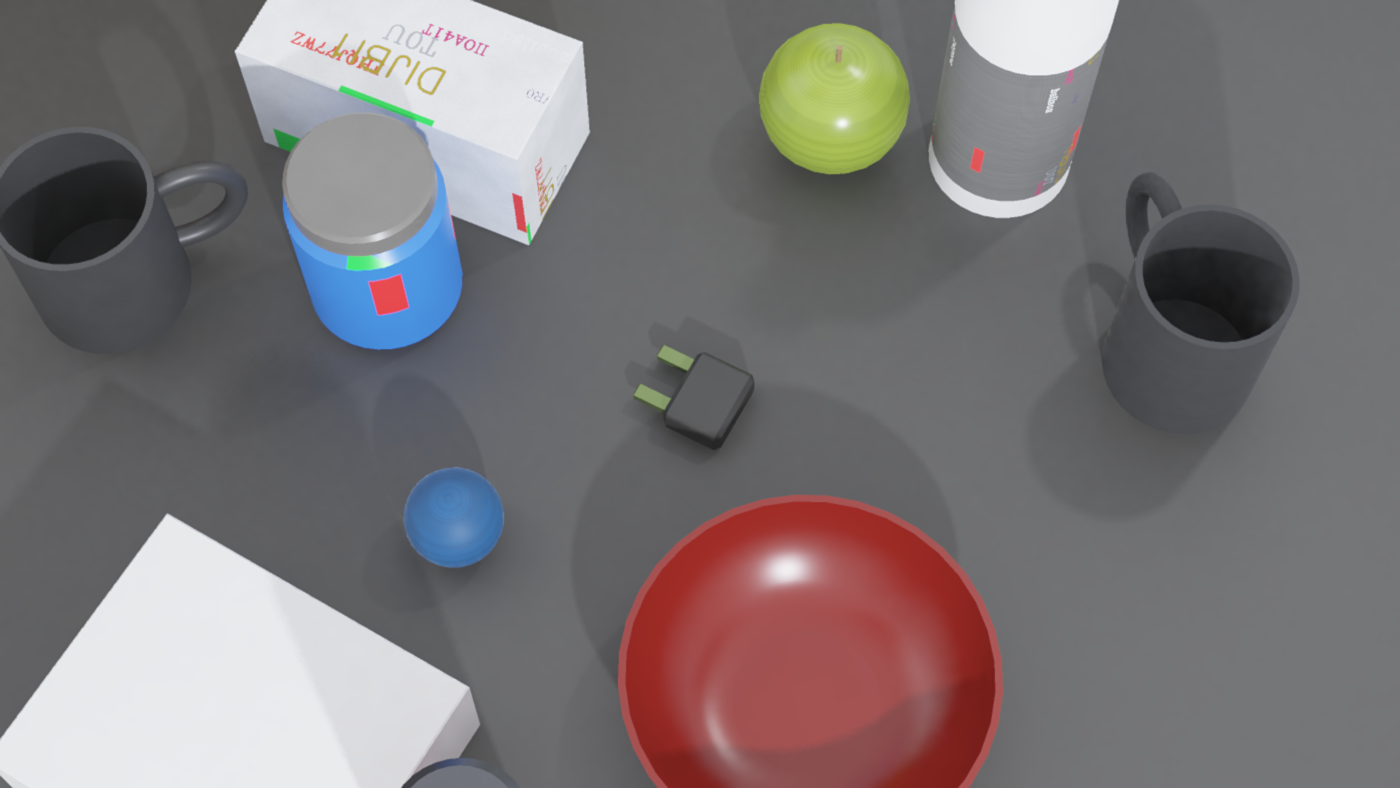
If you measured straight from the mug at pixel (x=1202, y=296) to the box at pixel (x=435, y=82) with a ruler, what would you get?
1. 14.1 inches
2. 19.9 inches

1

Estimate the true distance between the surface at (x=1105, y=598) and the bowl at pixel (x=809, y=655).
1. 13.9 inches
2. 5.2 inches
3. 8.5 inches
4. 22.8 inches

2

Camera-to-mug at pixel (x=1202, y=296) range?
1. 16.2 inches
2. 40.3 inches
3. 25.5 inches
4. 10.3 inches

2

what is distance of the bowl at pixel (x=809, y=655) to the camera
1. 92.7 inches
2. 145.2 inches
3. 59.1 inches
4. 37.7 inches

4

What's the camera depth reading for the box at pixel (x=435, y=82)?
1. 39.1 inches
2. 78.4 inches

1

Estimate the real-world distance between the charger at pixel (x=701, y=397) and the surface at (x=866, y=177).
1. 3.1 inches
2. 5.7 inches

2

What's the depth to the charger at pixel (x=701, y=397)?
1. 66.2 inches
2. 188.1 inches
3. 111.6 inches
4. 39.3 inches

4

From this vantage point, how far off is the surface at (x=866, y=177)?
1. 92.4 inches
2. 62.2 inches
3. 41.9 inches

3

